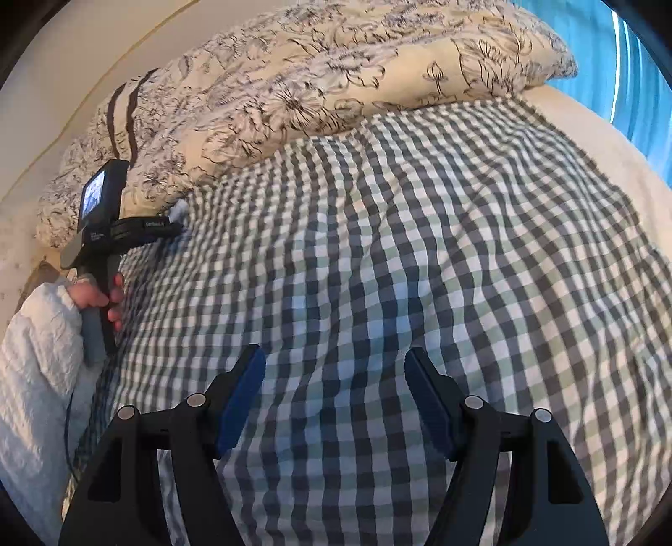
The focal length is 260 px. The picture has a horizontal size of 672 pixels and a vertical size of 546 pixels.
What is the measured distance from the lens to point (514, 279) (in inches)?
5.33

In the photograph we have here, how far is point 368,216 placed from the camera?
20.6cm

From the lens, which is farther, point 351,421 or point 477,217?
point 477,217

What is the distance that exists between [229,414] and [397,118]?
32.7 centimetres

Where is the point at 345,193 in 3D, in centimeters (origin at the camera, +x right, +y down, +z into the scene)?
(0.9, -8.2, 22.9)

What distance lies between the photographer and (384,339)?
0.144 m

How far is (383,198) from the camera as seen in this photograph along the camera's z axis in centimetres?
20.8

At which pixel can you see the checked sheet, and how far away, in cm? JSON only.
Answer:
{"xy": [420, 251], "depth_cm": 16.7}

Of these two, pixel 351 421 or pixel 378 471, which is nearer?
pixel 378 471

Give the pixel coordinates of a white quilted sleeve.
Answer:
(37, 356)

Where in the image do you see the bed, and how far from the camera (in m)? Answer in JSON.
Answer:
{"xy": [336, 76], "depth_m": 0.270}

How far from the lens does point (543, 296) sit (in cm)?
12.0

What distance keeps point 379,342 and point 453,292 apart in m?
0.054

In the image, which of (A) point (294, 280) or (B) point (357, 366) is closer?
(B) point (357, 366)

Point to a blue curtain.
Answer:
(609, 51)

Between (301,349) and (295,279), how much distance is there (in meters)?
0.056

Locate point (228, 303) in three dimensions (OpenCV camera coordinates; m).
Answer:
(-0.091, 0.018, 0.205)

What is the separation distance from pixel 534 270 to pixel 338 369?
0.139 m

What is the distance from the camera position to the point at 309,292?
0.601 ft

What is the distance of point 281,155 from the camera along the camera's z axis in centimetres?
30.7

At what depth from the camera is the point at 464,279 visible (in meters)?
0.146
